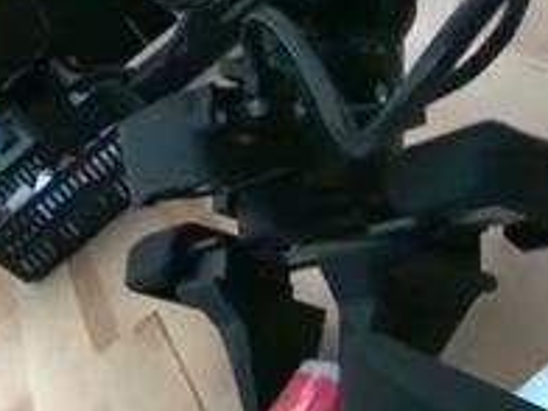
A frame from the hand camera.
Prompt: Determine whether the spot at [538, 348] is positioned at a distance of less than 8.8 in from the camera. (yes/no)
Response: no

Prompt: Range to the spot at [219, 345]? Reply in plain English.
Response: From the viewpoint of this photo, the spot at [219, 345] is 16.9 in away.

Prompt: Quick one: depth of the spot at [320, 62]? Reply in plain English.
Response: The depth of the spot at [320, 62] is 11.9 in.

